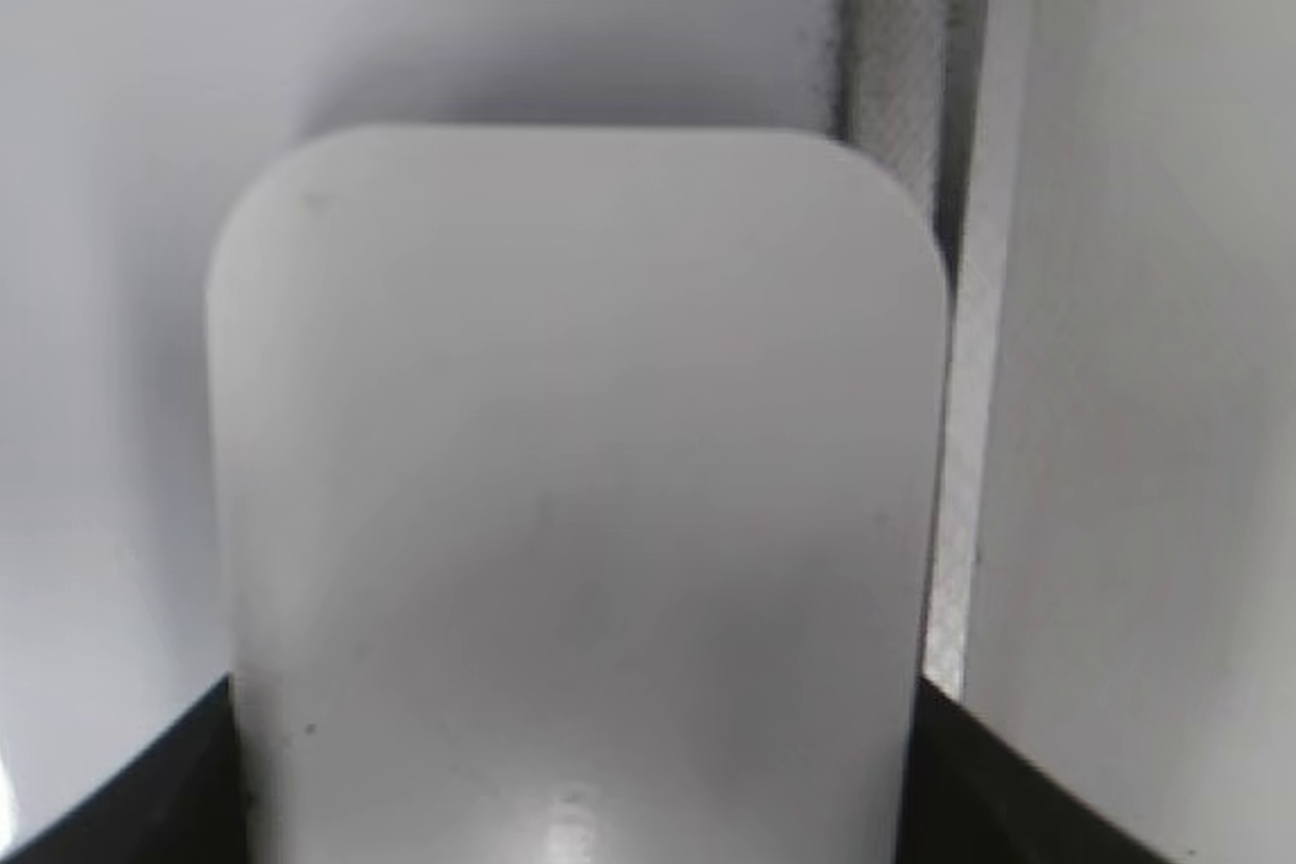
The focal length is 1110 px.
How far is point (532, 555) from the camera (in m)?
0.10
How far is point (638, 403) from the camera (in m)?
0.09
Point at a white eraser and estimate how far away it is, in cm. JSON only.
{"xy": [573, 589], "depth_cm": 9.6}
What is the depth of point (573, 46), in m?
0.12
